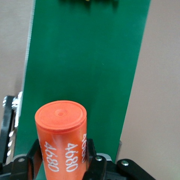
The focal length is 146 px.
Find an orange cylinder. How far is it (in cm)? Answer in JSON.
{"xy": [60, 140], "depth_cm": 11.4}
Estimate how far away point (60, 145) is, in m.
0.116
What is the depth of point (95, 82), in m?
0.196
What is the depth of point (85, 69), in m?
0.192
